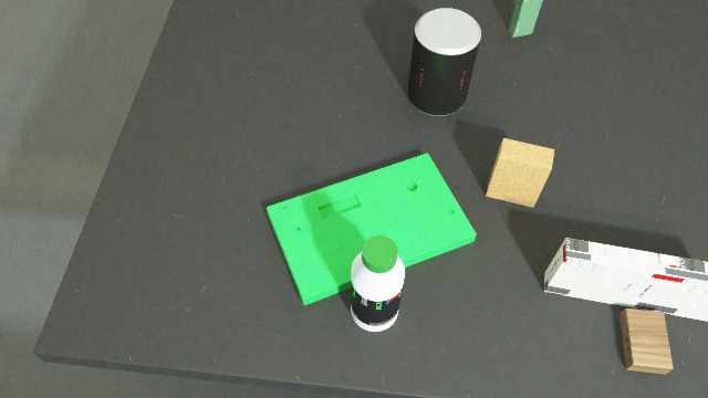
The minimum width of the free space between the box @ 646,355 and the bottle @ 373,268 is 22.1 centimetres.
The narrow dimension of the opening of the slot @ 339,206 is 1.6 centimetres.
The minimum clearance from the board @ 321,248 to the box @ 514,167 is 4.0 centimetres.
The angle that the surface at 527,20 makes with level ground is 90°.
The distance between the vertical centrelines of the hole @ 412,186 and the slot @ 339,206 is 8.4 centimetres.
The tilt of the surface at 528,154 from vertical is 90°.
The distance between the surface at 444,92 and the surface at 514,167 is 13.6 centimetres.
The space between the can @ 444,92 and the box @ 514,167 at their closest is 9.9 centimetres.
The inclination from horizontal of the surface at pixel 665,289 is 90°.
